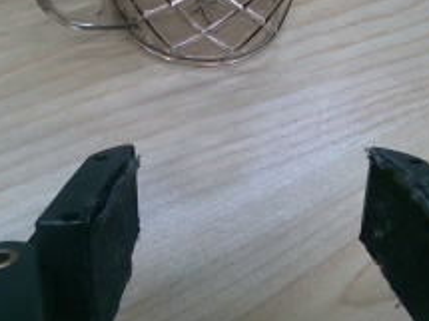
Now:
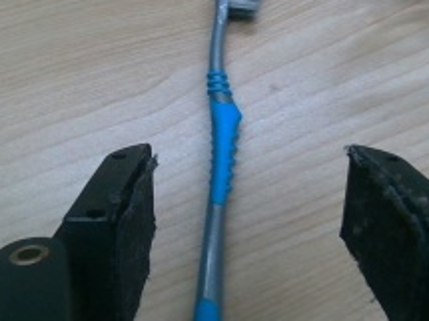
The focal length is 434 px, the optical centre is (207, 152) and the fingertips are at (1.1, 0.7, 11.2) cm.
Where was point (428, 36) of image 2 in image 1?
[91, 74]
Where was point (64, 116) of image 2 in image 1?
out of view
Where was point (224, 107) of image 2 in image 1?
out of view
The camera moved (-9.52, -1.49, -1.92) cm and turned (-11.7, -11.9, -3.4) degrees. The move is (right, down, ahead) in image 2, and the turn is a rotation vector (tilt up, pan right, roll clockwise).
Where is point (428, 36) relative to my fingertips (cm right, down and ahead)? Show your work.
Match in image 1: (91, 74)
Lens distortion: small
Without the rotation = (91, 74) rotated by (11.7, 11.9, 3.4) degrees = (188, -23)
Shift in x = 188 − 428 = -240 px
Pixels from centre = 188 − 207 = -19 px
Depth = (focal length × move right − pixels from centre × move ahead) ÷ shift = (434 × (-9.52) − (-19) × (-1.92)) ÷ (-240) = (-4131.68 − 36.48) ÷ (-240) = -4168.16 ÷ (-240) = 17.4 cm
Right of the camera = (x − centre x) × depth ÷ focal length = (428 − 207) × 17.4 ÷ 434 = 8.9 cm
Down from the camera = (y − centre y) × depth ÷ focal length = (36 − 152) × 17.4 ÷ 434 = -4.7 cm
From the fingertips = (right, down, depth) − fingertips = (8.9, -4.7, 17.4) − (1.1, 0.7, 11.2) = (7.8, -5.4, 6.2) cm
Between the fingers? no
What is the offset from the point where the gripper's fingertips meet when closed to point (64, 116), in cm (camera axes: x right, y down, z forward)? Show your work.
Match in image 1: out of view, so can't triangulate
Depth ≈ 16.9 cm
Right of the camera = (x − centre x) × depth ÷ focal length = (64 − 207) × 16.9 ÷ 434 = -5.6 cm
Down from the camera = (y − centre y) × depth ÷ focal length = (116 − 152) × 16.9 ÷ 434 = -1.4 cm
From the fingertips = (right, down, depth) − fingertips = (-5.6, -1.4, 16.9) − (1.1, 0.7, 11.2) = (-6.7, -2.1, 5.7) cm
Between the fingers? no
